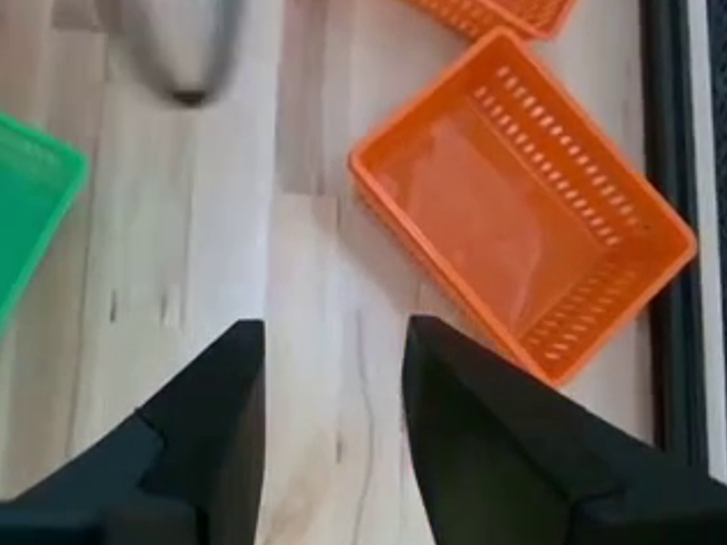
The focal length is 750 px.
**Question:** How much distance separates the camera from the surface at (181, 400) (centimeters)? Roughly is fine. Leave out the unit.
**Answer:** 8

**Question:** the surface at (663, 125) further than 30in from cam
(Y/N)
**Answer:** N

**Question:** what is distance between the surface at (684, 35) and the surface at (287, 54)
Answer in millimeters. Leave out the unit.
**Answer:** 260

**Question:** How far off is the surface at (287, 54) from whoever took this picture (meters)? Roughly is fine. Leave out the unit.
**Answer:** 0.45

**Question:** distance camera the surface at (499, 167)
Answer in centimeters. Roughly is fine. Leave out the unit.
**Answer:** 47

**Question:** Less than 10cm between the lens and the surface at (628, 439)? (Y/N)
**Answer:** Y

